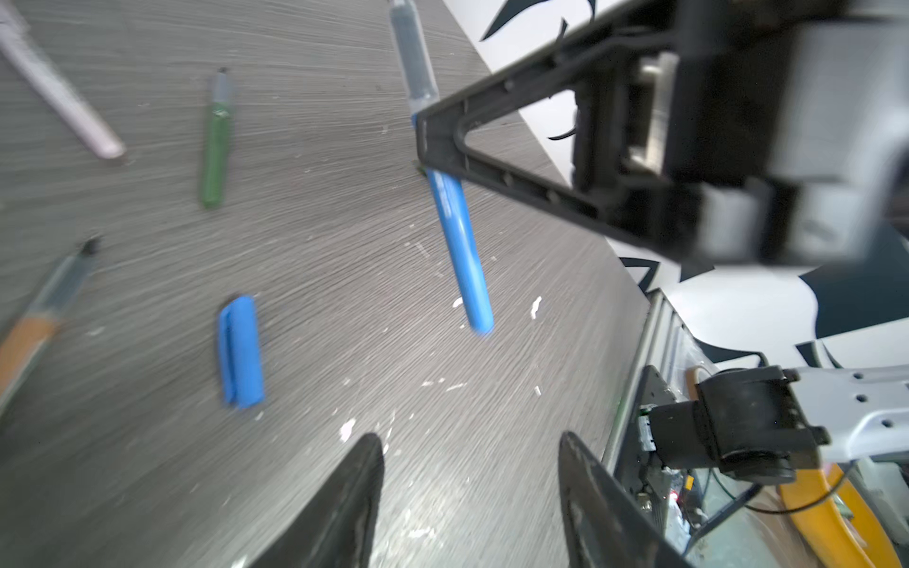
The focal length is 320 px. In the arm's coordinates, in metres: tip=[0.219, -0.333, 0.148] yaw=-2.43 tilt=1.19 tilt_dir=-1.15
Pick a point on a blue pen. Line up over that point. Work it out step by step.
Blue pen: pixel (446, 190)
Going straight down, the gripper lands at: (326, 484)
Error right in the image ≈ -0.021 m (as if seen from straight overhead; perspective puts the point's pixel right of the landing spot)
Error up in the image ≈ 0.079 m
Image right, in the arm's axes = (cos(yaw), sin(yaw)) = (cos(-2.43), sin(-2.43)) = (-0.757, -0.653)
Image up, in the arm's axes = (-sin(yaw), cos(yaw)) = (0.653, -0.757)
Move = error right * image right + error up * image up = -0.021 * (-0.757, -0.653) + 0.079 * (0.653, -0.757) = (0.067, -0.046) m
Goal = tip + move = (0.219, -0.333) + (0.067, -0.046) = (0.286, -0.379) m
Length of the move = sqrt(0.067^2 + (-0.046)^2) = 0.081 m
Lined up already (within 0.02 m)? 0.081 >= 0.02, so no
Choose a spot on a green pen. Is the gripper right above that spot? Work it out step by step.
Green pen: pixel (219, 113)
Going straight down, the gripper lands at: (326, 484)
Error right in the image ≈ -0.136 m
Error up in the image ≈ 0.213 m
Image right, in the arm's axes = (cos(yaw), sin(yaw)) = (cos(-2.43), sin(-2.43)) = (-0.757, -0.653)
Image up, in the arm's axes = (-sin(yaw), cos(yaw)) = (0.653, -0.757)
Move = error right * image right + error up * image up = -0.136 * (-0.757, -0.653) + 0.213 * (0.653, -0.757) = (0.242, -0.072) m
Goal = tip + move = (0.219, -0.333) + (0.242, -0.072) = (0.461, -0.405) m
Length of the move = sqrt(0.242^2 + (-0.072)^2) = 0.252 m
Lined up (within 0.02 m)? 0.252 >= 0.02, so no
